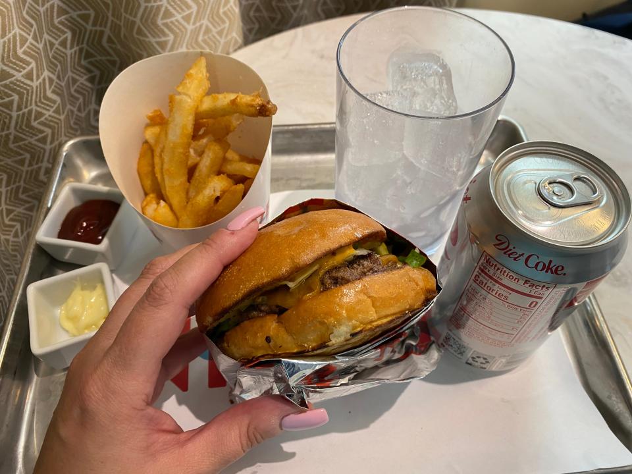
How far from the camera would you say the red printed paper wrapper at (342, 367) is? 245 mm
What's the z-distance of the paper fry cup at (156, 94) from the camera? 334 mm
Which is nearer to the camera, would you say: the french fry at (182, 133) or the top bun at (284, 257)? the top bun
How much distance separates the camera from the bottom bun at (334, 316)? 219 mm
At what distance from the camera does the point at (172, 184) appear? 300 mm
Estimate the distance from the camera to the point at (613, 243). 219 mm
